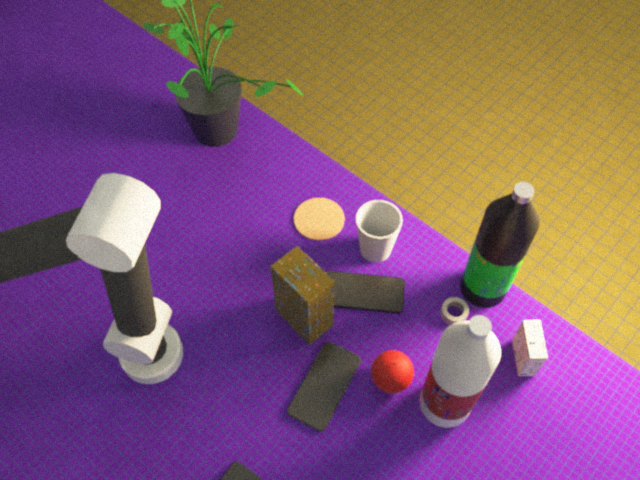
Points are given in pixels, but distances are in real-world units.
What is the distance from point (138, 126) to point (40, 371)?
0.58 meters

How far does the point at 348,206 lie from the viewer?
139.0cm

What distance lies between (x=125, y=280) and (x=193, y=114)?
56.0cm

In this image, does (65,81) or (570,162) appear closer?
(65,81)

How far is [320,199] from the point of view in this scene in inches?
54.89

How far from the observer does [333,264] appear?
4.318 feet

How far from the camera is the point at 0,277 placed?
2.813ft

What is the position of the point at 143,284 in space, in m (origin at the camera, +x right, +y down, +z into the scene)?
(-0.245, 0.062, 0.939)

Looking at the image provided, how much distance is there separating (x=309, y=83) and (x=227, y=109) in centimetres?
119.4

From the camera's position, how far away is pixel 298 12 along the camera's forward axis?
2.72 meters

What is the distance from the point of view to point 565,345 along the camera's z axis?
122.4 centimetres

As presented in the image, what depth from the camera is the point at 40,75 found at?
1.59m

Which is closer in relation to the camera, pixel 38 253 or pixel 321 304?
pixel 38 253

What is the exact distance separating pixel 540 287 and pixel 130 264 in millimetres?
1532

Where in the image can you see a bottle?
(459, 371)

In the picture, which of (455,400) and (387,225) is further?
(387,225)

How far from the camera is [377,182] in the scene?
2264 mm

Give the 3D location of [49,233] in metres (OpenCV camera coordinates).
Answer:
(-0.328, -0.008, 0.820)
